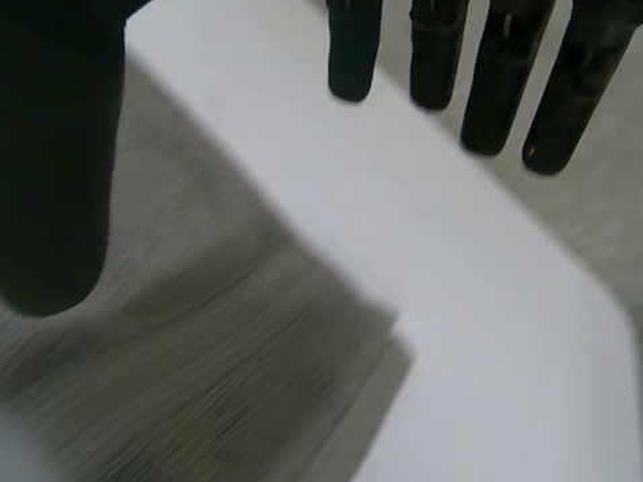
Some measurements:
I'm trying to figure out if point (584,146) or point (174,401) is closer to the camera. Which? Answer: point (174,401)
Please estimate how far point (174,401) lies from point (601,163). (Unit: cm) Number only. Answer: 56.0
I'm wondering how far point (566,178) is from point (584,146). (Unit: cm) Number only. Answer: 4.5
